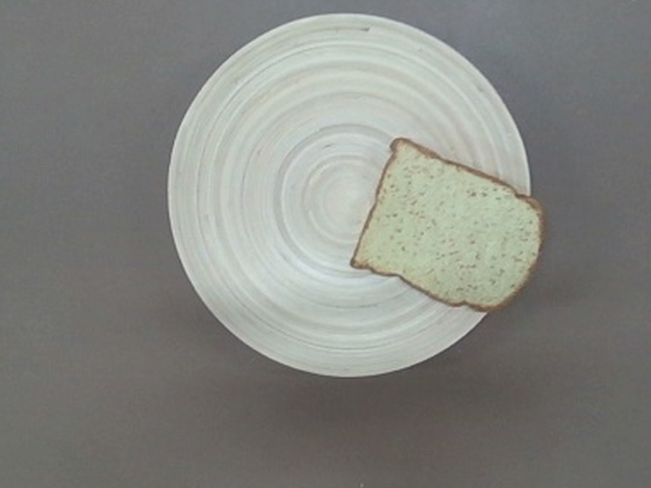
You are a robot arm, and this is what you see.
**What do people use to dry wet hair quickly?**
A hair dryer

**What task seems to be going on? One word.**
Serving

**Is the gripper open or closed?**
Can't tell, no gripper visible

**Camera distance of the bread at (451, 226)? (Unit: cm) Answer in JSON.**
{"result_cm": 53}

**depth of the plate at (287, 200)
(Unit: cm) Answer in JSON.**
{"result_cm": 58}

**Determine whether the surface at (586, 103) is located at a distance greater than 100cm from the camera. Answer in JSON.**
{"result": false}

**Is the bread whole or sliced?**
Sliced

